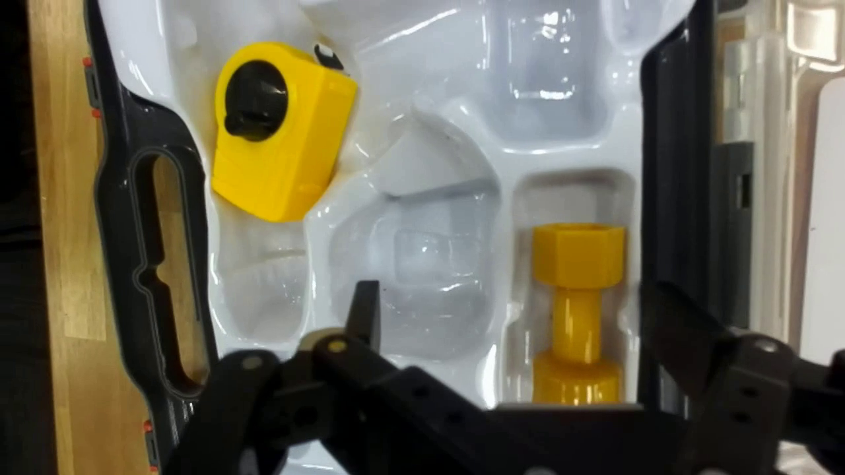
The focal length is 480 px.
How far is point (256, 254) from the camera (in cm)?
19.0
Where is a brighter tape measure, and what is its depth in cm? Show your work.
Location: (307, 139)
Opposite edges: (280, 221), (287, 45)
Size in the image = sqrt((287 - 280)^2 + (221 - 45)^2) = 176 px
True size ≈ 6.1 cm
Depth = focal length * true size / size in the image = 480 * 6.1 / 176 = 16.6 cm
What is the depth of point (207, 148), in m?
0.176
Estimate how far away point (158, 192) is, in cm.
20.4
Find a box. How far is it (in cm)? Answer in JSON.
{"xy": [680, 165], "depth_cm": 16.1}
